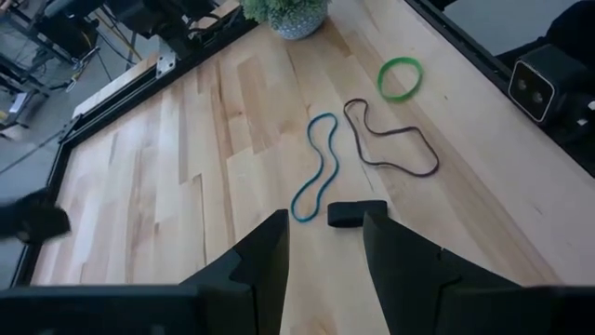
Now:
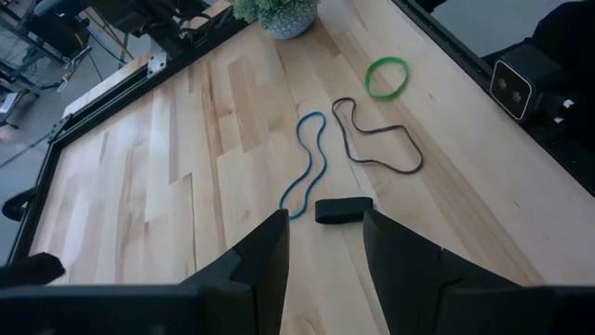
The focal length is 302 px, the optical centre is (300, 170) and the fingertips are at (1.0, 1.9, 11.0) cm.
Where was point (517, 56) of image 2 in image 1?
[538, 56]
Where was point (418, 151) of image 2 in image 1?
[433, 153]
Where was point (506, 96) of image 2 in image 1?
[526, 97]
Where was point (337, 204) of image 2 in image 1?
[350, 207]
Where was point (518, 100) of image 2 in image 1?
[539, 101]
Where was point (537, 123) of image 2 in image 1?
[558, 124]
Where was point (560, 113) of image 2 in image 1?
[584, 114]
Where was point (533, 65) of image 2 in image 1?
[556, 66]
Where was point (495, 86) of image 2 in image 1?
[513, 87]
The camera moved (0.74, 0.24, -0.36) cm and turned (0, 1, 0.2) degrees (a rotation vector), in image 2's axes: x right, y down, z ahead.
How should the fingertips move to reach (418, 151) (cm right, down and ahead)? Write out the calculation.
Same point in image 1: (433, 153)
Lens distortion: small
Corrected for the turn = (433, 153) rotated by (0, -1, -0.2) degrees = (427, 153)
Parallax in x = 427 - 418 = 9 px, too small to triangulate
Estimated depth ≈ 29.6 cm
Right of the camera = (x - centre x) * depth / focal length = (418 - 300) * 29.6 / 302 = 11.6 cm
Down from the camera = (y - centre y) * depth / focal length = (151 - 170) * 29.6 / 302 = -1.9 cm
From the fingertips = (right, down, depth) - fingertips = (11.6, -1.9, 29.6) - (1.0, 1.9, 11.0) = (10.6, -3.8, 18.6) cm
If I closed now, would that point be between the fingertips? no
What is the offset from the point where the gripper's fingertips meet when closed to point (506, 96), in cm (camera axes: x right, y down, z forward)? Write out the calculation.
Same point in image 1: (526, 97)
Lens distortion: small
Corrected for the turn = (526, 97) rotated by (0, -1, -0.2) degrees = (518, 97)
Parallax in x = 518 - 506 = 12 px
Pixels from centre = 518 - 300 = 218 px
Depth = (focal length * move right - pixels from centre * move ahead) / parallax = (302 * 0.74 - 218 * (-0.36)) / 12 = (223.48 - (-78.48)) / 12 = 301.96 / 12 = 25.2 cm
Right of the camera ≈ 17.4 cm
Down from the camera ≈ -6.3 cm
From the fingertips = (right, down, depth) - fingertips = (17.4, -6.3, 25.2) - (1.0, 1.9, 11.0) = (16.4, -8.2, 14.2) cm
If I closed now, would that point be between the fingertips? no
